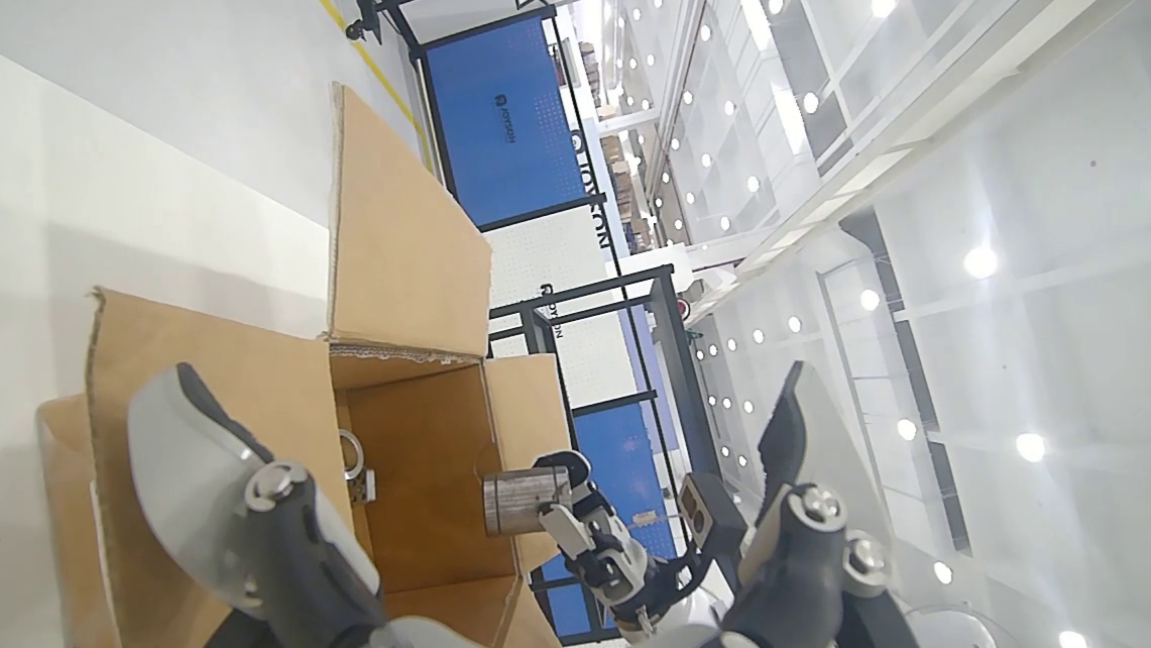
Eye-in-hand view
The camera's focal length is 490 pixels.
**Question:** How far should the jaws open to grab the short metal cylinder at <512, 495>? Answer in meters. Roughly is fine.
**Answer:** The real-world width of the short metal cylinder at <512, 495> is close to 0.07 meters.

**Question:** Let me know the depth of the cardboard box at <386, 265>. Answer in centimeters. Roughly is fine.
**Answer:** In camera coordinates, the cardboard box at <386, 265> has a depth of 25 centimeters.

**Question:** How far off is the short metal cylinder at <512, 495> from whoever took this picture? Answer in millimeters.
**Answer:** The short metal cylinder at <512, 495> sits 376 millimeters from the camera.

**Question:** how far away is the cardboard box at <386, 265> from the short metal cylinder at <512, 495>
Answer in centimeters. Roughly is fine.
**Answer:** The estimated distance from the cardboard box at <386, 265> to the short metal cylinder at <512, 495> is 21 centimeters.

